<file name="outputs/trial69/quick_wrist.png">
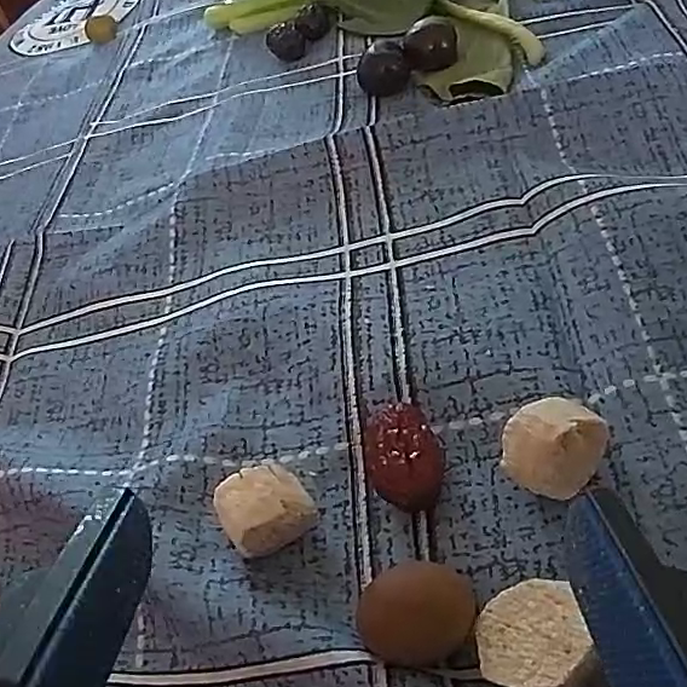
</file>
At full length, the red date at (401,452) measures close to 2.9 centimeters.
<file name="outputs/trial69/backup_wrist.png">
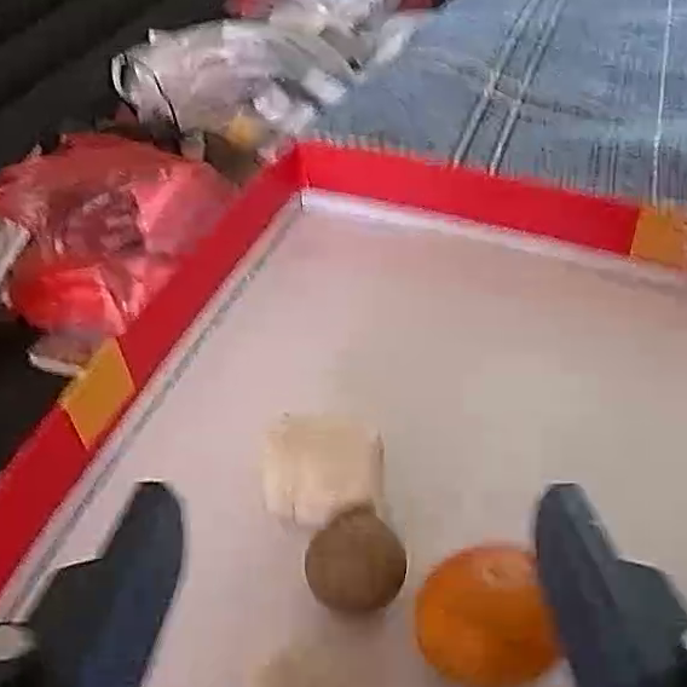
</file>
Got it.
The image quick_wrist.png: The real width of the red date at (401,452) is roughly 2.1 centimeters.
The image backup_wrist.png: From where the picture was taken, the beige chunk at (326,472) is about 16.2 centimeters away.
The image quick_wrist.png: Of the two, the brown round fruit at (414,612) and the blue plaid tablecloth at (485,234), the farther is the blue plaid tablecloth.
